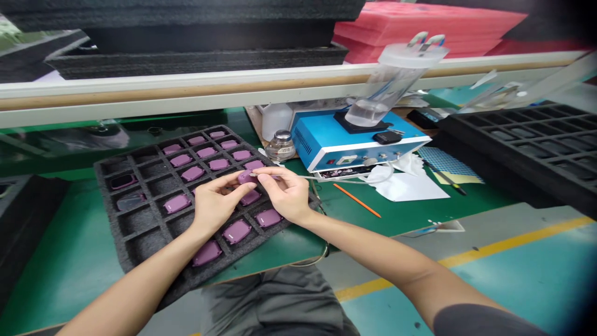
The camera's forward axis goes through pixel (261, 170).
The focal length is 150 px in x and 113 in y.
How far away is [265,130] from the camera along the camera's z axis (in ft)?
1.393

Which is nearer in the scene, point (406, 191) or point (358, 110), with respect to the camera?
point (358, 110)

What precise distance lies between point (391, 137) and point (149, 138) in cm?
100.5

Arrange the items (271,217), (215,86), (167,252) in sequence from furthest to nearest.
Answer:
(271,217) → (215,86) → (167,252)

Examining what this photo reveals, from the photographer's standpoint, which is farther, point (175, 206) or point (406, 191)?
point (406, 191)

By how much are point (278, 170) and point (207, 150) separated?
25.9 centimetres

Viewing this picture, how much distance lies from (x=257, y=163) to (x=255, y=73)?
23.4 centimetres

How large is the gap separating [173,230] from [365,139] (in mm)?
462

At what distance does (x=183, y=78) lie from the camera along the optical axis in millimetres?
226

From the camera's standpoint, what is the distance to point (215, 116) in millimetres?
639

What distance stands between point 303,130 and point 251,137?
22.1 centimetres

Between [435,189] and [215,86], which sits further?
[435,189]

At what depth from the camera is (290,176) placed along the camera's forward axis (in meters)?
0.242

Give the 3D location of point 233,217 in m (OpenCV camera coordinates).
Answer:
(-0.056, 0.124, 0.296)

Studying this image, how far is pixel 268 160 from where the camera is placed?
38.8 cm

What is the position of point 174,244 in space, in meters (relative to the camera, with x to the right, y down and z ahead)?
(-0.124, 0.140, 0.215)

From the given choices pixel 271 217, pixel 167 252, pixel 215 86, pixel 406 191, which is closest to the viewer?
pixel 167 252

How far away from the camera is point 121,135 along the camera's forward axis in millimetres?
944

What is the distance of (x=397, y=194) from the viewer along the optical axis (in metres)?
0.368

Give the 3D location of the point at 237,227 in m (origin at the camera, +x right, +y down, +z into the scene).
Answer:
(-0.046, 0.144, 0.287)

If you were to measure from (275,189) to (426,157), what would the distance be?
1.786 feet

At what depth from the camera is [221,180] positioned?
253 mm

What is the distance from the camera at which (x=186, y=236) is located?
0.219 meters
